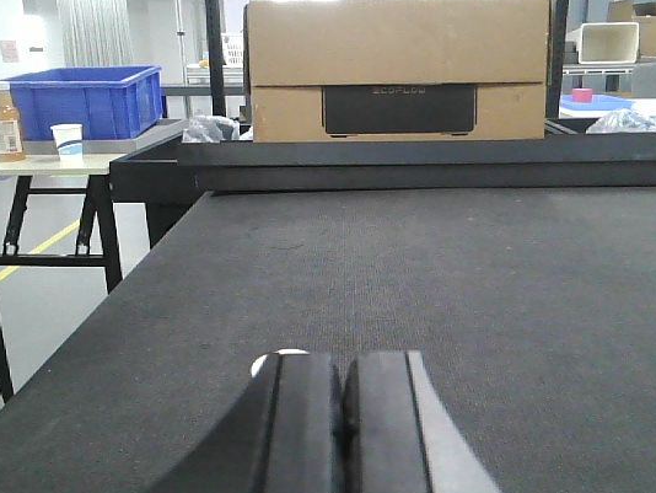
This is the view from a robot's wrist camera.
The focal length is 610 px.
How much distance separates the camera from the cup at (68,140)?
Estimated at 1.34 m.

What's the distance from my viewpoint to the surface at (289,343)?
It's 0.50 m away.

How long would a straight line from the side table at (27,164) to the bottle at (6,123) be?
Close to 0.11 m.

